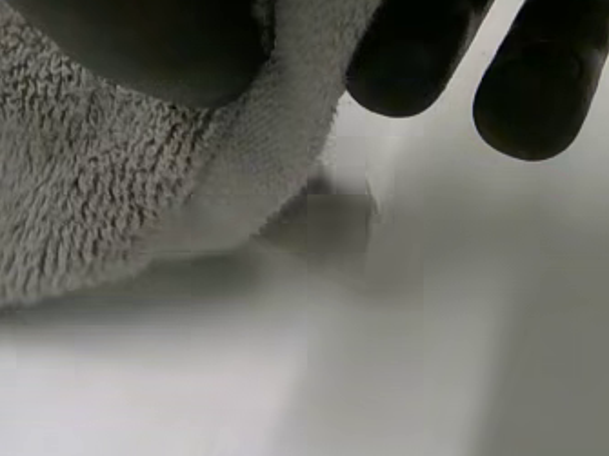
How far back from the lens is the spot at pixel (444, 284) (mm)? Approx. 201 millimeters.
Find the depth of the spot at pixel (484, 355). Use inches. Approx. 7.2 inches.
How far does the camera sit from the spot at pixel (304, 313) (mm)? Approx. 198 millimeters.
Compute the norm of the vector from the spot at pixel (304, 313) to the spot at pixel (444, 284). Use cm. Approx. 4.0 centimeters.
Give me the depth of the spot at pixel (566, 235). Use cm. Approx. 21.0 centimeters.
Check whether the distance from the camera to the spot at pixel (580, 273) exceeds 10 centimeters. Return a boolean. True
